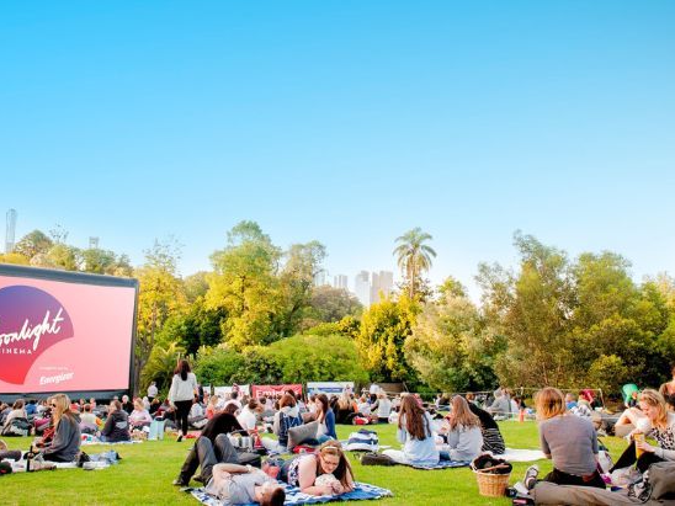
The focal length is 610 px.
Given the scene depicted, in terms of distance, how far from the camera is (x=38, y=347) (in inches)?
753

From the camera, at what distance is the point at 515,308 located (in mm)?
30997

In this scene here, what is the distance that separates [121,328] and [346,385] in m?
10.5

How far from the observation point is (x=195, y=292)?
162 ft

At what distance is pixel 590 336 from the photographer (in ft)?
93.4

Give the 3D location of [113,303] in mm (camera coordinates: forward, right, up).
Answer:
(21666, -8027, -1817)

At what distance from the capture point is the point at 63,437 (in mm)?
8615

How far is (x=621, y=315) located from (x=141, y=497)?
2758 centimetres

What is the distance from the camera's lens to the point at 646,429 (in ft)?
23.8

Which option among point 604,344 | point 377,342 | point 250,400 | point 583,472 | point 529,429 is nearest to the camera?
point 583,472

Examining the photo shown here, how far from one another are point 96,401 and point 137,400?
282 inches

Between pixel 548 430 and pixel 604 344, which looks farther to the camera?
pixel 604 344

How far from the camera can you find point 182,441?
12453 millimetres

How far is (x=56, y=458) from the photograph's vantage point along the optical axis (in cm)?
858

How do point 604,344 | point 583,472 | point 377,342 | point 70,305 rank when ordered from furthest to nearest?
point 377,342 > point 604,344 > point 70,305 > point 583,472

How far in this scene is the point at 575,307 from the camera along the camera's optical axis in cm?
3006

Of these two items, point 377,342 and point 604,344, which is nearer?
point 604,344

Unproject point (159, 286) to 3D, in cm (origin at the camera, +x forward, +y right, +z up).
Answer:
(3711, -1091, -204)

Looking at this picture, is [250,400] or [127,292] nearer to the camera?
[250,400]

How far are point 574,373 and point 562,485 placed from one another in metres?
24.4

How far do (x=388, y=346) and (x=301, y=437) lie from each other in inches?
1193

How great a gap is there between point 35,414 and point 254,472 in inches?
446

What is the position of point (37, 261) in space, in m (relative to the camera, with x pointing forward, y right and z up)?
(48.20, -24.09, -0.70)
